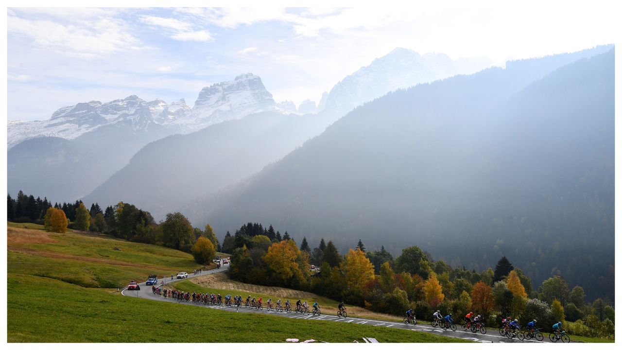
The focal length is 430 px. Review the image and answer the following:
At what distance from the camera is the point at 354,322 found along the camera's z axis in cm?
5294

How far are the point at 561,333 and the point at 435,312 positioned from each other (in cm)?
1295

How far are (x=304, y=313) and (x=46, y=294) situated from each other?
107 ft

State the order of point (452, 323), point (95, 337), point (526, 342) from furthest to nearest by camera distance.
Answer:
point (452, 323), point (526, 342), point (95, 337)

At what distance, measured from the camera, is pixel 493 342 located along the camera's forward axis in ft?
142

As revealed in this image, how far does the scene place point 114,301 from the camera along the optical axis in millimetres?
55500

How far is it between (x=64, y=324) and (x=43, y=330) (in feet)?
9.17

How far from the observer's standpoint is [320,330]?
42688 millimetres

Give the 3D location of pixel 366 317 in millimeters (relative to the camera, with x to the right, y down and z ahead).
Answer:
(7695, 19899, 60625)

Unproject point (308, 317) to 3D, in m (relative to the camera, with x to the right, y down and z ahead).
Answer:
(-0.28, 18.33, 56.03)

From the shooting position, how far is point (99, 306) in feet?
164

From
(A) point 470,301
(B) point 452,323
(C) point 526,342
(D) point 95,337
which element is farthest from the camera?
(A) point 470,301

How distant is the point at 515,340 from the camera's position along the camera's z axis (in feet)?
149

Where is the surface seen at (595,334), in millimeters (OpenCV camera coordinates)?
(38076, 21399, 58250)

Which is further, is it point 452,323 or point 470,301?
point 470,301

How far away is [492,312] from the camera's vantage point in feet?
221

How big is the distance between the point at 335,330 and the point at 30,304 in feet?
107

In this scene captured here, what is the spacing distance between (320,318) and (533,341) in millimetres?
24443

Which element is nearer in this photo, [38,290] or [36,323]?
[36,323]

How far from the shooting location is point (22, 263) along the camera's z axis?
78.2 meters

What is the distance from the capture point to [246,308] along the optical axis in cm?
6556

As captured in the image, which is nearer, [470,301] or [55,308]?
[55,308]

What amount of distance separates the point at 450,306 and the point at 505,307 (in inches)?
316
